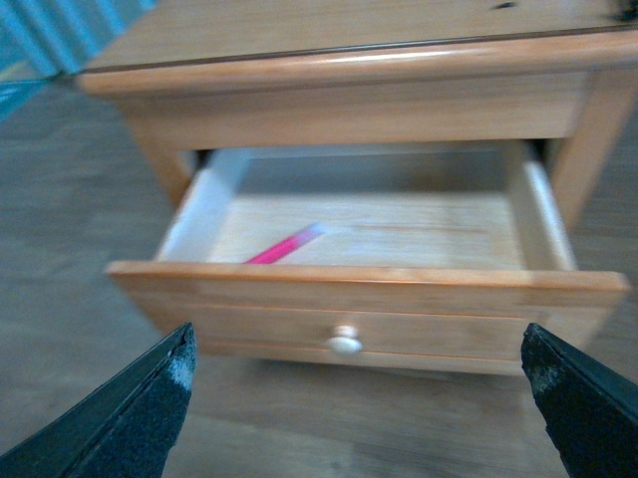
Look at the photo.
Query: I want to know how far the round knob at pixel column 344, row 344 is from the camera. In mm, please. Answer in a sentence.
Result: The z-distance from the camera to the round knob at pixel column 344, row 344 is 324 millimeters.
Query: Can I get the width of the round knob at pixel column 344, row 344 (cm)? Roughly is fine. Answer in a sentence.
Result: For the round knob at pixel column 344, row 344, the width is 3 centimeters.
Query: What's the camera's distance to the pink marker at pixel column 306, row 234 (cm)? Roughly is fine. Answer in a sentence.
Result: The pink marker at pixel column 306, row 234 lies at roughly 44 centimeters from the camera.
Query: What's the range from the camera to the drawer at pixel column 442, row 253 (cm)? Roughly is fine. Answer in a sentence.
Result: The distance between the lens and the drawer at pixel column 442, row 253 is 41 centimeters.
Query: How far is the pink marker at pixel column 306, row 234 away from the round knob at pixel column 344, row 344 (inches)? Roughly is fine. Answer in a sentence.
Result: distance from the pink marker at pixel column 306, row 234 to the round knob at pixel column 344, row 344 is roughly 6 inches
